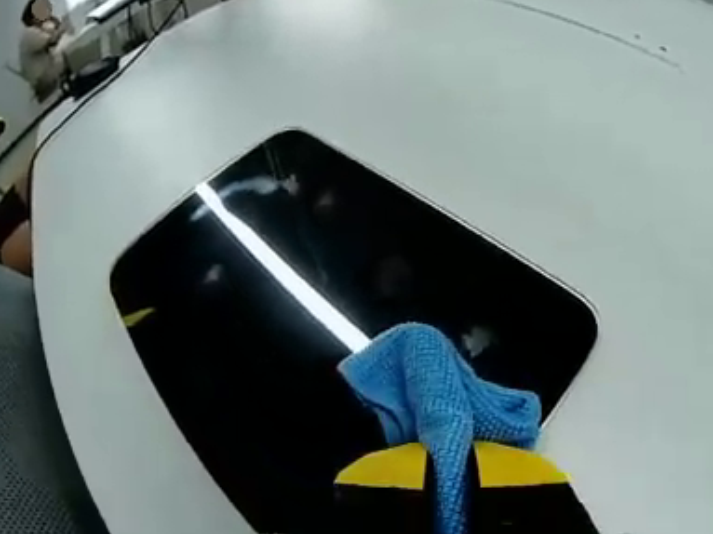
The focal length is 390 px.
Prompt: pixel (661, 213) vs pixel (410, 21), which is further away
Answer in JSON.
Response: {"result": "pixel (410, 21)"}

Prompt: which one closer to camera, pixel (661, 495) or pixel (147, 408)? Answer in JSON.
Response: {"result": "pixel (661, 495)"}

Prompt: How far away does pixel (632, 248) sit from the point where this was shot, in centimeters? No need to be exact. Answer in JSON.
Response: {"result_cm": 16}

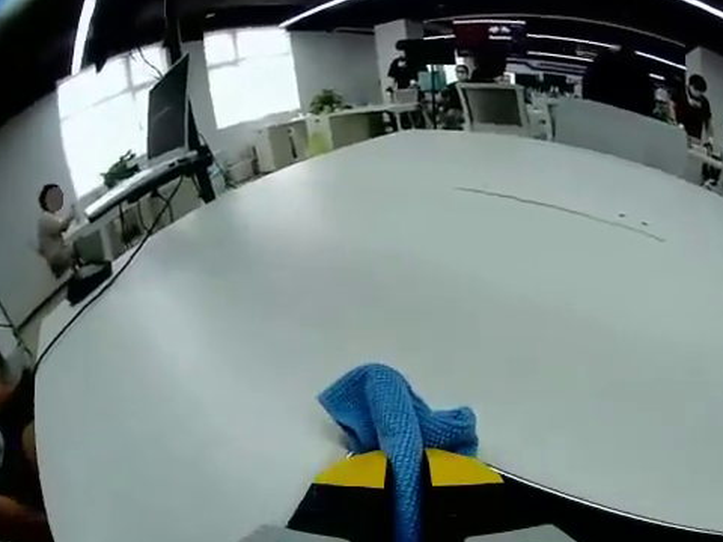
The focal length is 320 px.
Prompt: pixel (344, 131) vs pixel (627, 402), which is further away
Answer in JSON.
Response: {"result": "pixel (344, 131)"}

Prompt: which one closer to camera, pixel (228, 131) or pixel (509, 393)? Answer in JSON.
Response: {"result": "pixel (509, 393)"}

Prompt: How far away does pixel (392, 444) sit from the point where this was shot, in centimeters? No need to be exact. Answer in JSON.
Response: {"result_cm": 9}

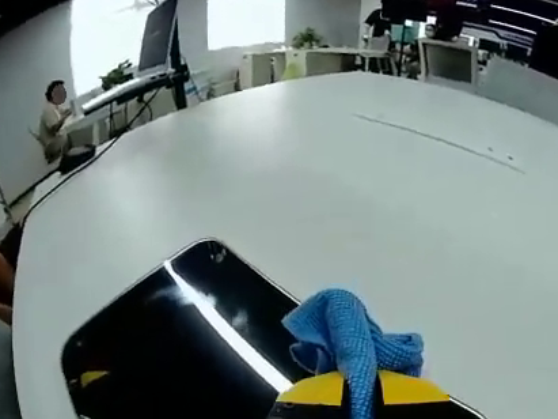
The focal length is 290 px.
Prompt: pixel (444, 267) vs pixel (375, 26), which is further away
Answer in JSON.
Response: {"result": "pixel (375, 26)"}

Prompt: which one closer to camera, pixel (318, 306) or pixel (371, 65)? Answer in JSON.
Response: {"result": "pixel (318, 306)"}

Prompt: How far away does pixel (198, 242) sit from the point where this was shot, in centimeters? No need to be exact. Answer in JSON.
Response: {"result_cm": 22}

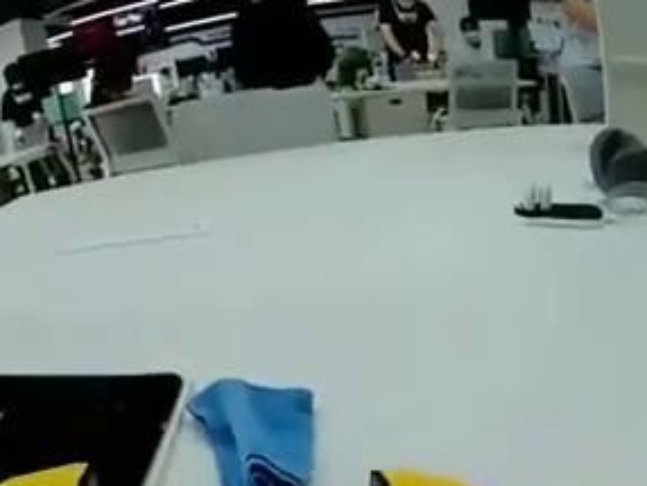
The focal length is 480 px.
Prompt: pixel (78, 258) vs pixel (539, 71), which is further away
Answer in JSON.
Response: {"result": "pixel (539, 71)"}

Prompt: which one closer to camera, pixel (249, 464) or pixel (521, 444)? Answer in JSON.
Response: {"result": "pixel (249, 464)"}

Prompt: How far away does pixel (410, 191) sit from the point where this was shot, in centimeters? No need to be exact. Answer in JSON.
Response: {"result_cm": 73}

